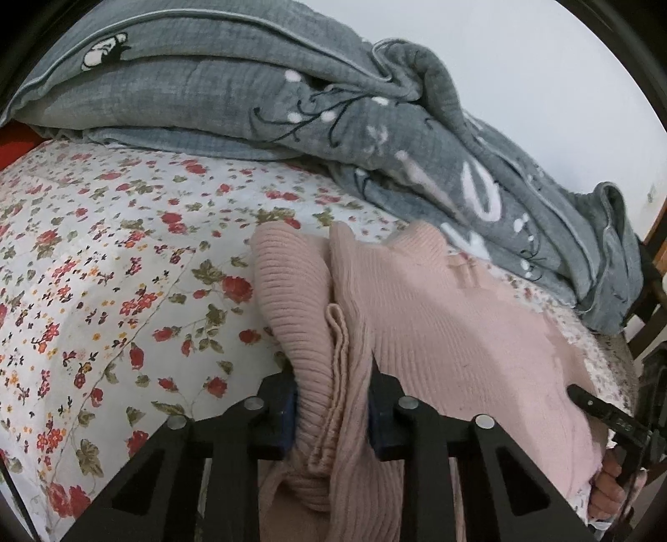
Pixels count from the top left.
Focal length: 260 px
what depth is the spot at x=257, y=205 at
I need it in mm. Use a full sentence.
The spot at x=257, y=205 has a depth from the camera of 223 millimeters.
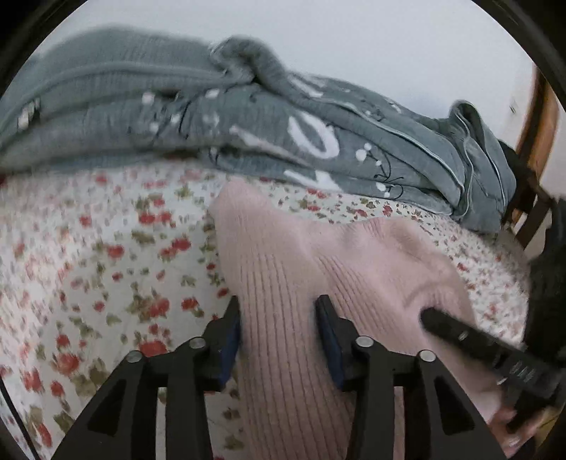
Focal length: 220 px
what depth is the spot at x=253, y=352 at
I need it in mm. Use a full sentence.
The spot at x=253, y=352 has a depth from the camera of 99 millimeters.
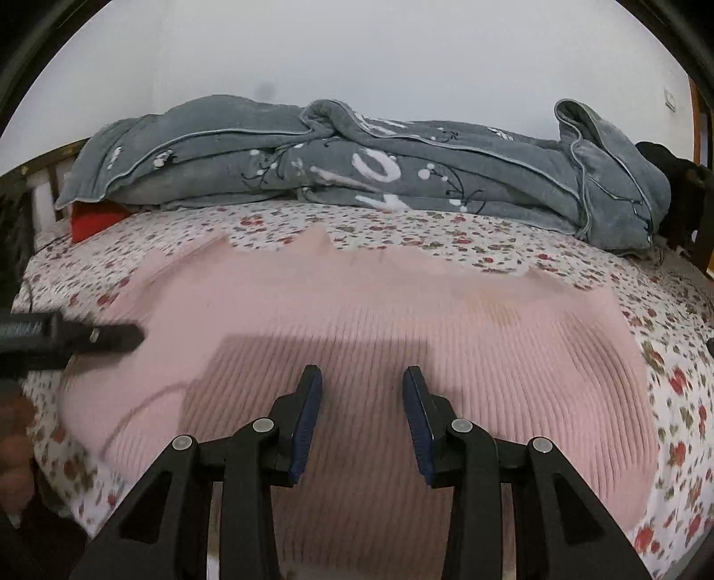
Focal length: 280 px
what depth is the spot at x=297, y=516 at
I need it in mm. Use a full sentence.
The spot at x=297, y=516 has a depth from the camera of 69 millimeters.
